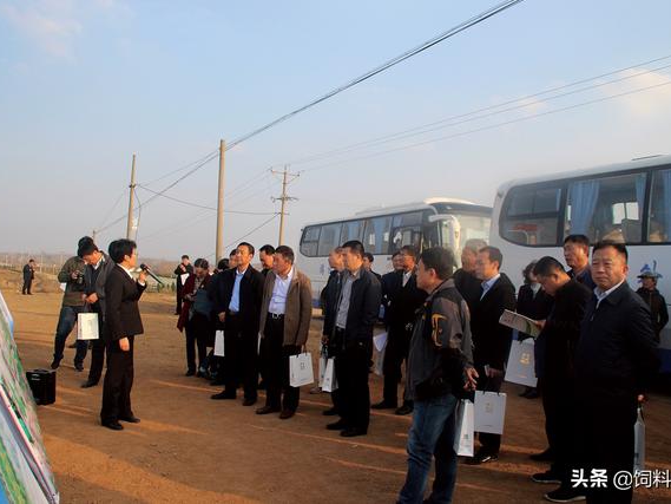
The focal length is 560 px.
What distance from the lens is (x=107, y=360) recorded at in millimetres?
5843

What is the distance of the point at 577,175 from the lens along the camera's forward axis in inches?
369

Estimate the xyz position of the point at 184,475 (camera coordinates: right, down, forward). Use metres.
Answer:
(-1.22, 1.80, 4.56)

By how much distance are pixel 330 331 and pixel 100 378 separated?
397cm

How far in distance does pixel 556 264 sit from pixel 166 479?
3.49m

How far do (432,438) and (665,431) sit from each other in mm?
4314

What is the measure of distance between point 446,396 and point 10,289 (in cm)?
3332

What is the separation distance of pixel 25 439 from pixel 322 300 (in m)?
4.15

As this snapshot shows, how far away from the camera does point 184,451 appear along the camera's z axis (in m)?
5.13

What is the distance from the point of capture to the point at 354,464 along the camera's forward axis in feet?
16.1

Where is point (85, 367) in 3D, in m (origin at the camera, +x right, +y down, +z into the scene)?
(-4.07, 1.88, 9.21)

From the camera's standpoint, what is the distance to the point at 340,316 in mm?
6196

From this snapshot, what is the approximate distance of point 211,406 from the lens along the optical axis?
686 centimetres

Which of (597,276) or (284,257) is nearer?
(597,276)

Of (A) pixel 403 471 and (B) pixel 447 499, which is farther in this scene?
(A) pixel 403 471

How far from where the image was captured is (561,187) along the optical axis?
31.7ft

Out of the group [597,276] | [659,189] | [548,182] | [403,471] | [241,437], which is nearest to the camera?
[597,276]

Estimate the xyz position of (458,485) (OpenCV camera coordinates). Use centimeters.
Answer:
(98, 187, 446)

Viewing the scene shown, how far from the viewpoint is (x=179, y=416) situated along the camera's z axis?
6.36 meters

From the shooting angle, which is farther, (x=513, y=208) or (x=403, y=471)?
(x=513, y=208)

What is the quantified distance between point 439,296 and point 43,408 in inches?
202

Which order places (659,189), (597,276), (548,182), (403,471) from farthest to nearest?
(548,182) → (659,189) → (403,471) → (597,276)

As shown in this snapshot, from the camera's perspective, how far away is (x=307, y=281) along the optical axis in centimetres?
652
